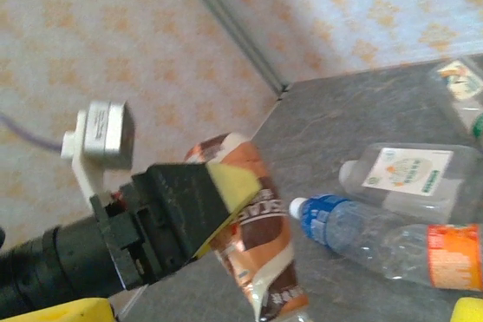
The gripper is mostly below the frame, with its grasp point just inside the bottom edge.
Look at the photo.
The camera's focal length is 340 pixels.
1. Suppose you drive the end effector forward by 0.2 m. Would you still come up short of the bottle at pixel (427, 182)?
Yes.
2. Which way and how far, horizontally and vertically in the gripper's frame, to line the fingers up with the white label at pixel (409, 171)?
0.143 m right; 0.077 m down.
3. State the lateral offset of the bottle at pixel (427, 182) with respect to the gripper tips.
0.152 m right.
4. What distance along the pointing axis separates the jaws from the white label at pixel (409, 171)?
0.278 m.
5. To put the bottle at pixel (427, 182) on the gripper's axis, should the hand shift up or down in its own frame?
Down.
